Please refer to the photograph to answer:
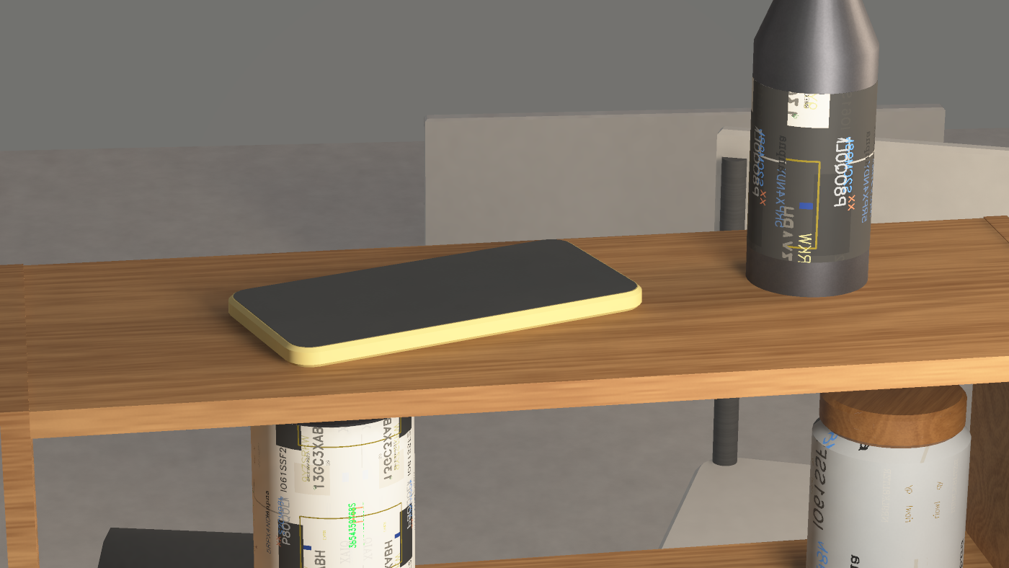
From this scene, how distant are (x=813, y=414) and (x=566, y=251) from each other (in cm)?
350.3

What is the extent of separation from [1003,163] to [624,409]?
5.324ft

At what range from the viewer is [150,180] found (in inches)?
229.08

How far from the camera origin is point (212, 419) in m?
1.10

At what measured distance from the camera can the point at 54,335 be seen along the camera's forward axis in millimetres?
1166

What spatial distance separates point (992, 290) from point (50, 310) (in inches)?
15.12

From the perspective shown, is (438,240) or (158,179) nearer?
(438,240)

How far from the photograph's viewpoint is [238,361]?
114.1cm

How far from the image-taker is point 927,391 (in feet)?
4.14

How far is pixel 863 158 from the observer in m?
1.20

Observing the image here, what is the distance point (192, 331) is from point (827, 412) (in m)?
0.28

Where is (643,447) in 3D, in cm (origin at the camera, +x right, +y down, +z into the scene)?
(21.5, 25.3, 457.1)

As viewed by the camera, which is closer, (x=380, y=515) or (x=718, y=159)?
(x=380, y=515)

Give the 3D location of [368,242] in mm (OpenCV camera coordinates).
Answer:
(-251, -76, 5475)

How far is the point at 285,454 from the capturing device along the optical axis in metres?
1.17

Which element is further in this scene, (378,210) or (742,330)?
(378,210)

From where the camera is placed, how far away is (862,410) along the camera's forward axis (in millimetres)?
1242
